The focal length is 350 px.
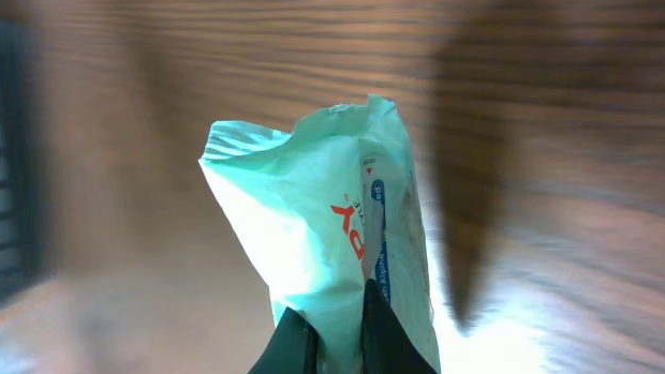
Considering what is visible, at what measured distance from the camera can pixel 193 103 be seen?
0.230m

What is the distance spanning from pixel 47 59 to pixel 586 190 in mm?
452

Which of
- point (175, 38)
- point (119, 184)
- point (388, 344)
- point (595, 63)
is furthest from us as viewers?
point (119, 184)

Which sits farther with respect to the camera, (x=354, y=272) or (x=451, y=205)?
(x=451, y=205)

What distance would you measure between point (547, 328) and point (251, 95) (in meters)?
0.182

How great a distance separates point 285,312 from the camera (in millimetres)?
77

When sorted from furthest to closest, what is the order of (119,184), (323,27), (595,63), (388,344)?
(119,184)
(323,27)
(595,63)
(388,344)

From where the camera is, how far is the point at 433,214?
0.507 feet

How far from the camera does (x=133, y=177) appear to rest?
28.9 centimetres

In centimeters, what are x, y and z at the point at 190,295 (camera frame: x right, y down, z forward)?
(-11.2, 8.5, 27.3)

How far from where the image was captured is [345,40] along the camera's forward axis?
0.534 ft

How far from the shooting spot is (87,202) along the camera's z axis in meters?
0.345

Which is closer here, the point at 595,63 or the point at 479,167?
the point at 595,63

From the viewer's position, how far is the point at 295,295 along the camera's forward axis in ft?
0.235

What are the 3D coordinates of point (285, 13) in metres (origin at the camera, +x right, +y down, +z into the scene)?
(-0.024, -0.090, 0.178)

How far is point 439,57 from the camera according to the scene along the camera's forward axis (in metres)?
0.142

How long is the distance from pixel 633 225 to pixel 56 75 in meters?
0.451

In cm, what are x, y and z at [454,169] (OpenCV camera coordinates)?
(5.1, -0.7, 14.6)

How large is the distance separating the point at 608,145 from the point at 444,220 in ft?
0.208

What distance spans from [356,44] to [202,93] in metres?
0.115

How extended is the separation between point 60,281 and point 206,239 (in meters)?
0.320

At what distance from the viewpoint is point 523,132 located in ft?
0.428

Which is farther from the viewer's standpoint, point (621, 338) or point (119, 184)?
point (119, 184)
